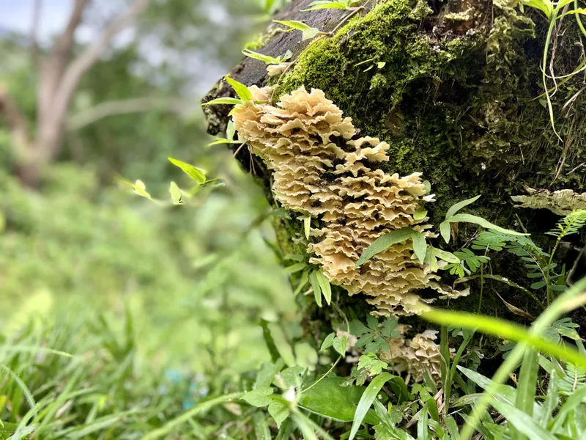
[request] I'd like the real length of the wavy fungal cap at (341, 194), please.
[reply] ~24.8 cm
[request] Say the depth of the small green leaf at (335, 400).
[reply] ~39.3 cm
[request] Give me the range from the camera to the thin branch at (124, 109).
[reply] ~302.8 cm
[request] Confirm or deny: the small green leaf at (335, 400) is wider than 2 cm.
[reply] yes
